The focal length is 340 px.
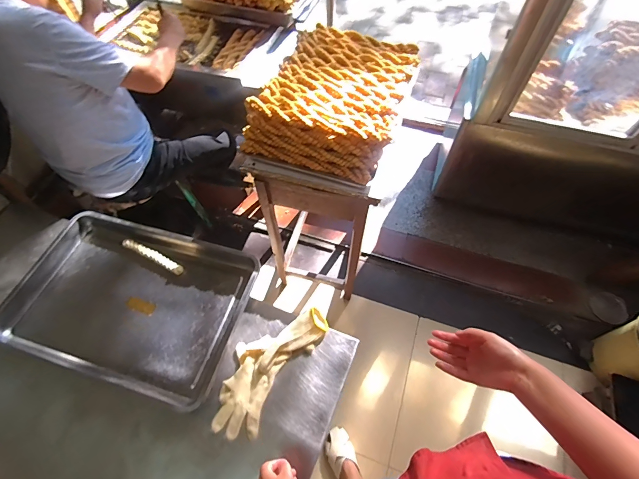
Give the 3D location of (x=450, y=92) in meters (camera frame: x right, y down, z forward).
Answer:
(0.962, -1.076, 2.470)

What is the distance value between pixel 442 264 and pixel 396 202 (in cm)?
39.8

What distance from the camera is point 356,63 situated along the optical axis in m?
0.95

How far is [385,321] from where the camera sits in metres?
1.49

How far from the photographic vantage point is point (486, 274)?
67.73 inches

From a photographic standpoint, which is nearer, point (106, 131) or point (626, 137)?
point (106, 131)

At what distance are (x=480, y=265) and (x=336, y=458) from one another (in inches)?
44.25

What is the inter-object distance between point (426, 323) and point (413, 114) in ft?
4.67

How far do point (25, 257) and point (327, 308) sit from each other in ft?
3.38

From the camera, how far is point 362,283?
1.55 meters

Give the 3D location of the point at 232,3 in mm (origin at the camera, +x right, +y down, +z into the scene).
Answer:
(-370, -1009, 1442)

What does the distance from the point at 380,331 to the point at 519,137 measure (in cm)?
102.8

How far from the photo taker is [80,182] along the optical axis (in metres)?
1.10

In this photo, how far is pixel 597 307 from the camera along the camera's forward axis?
5.372 ft

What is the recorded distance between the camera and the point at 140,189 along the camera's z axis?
1172 millimetres

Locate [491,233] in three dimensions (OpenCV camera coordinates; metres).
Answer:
(0.914, -0.029, 1.792)

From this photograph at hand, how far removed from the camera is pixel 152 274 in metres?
0.88

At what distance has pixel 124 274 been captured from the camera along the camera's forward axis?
34.67 inches

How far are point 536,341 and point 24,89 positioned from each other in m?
2.05

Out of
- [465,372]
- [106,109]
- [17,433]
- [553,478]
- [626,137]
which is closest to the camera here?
[553,478]

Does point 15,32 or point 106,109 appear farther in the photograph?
point 106,109

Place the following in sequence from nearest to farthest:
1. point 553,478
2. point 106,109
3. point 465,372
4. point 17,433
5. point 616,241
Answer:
point 553,478, point 465,372, point 17,433, point 106,109, point 616,241

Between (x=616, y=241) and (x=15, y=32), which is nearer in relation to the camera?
(x=15, y=32)
